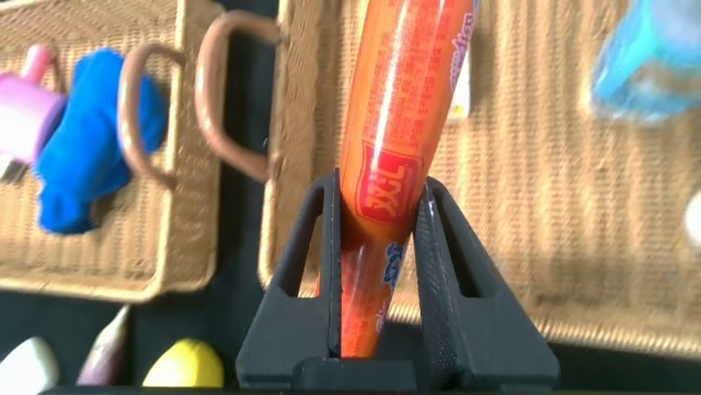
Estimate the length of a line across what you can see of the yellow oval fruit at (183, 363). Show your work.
Actual span ~ 5.4 cm
Edges: (156, 363), (220, 363)
Span in the image = 220 - 156 = 64 px
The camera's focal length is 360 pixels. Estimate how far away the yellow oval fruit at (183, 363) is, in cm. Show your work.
Distance = focal length * actual span / span in the image = 360 * 5.4 / 64 = 30.4 cm
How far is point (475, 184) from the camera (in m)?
0.28
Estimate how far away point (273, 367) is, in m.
0.07
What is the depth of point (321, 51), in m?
0.34
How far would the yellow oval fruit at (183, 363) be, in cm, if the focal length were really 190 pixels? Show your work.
Distance = focal length * actual span / span in the image = 190 * 5.4 / 64 = 16.0 cm
